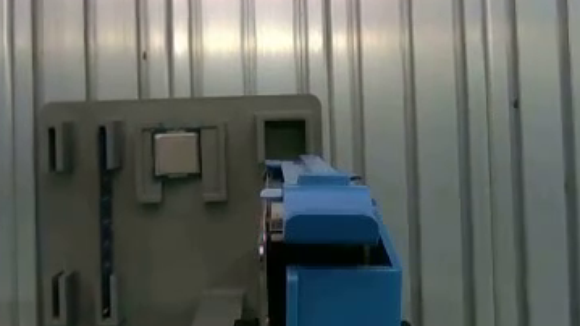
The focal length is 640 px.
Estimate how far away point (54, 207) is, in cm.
47.2
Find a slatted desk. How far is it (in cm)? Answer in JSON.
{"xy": [571, 112], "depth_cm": 48.8}
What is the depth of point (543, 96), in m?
0.49
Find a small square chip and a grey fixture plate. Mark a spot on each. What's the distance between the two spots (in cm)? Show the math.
Small square chip: at (178, 152), depth ≈ 46.4 cm
Grey fixture plate: at (86, 192), depth ≈ 47.0 cm
Difference in the image plane ≈ 7.5 cm
Depth difference = 47.0 - 46.4 = 0.6 cm
Total distance = sqrt(difference in the image plane^2 + depth difference^2) = sqrt(7.5^2 + 0.6^2) = 7.5 cm
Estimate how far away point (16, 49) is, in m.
0.48
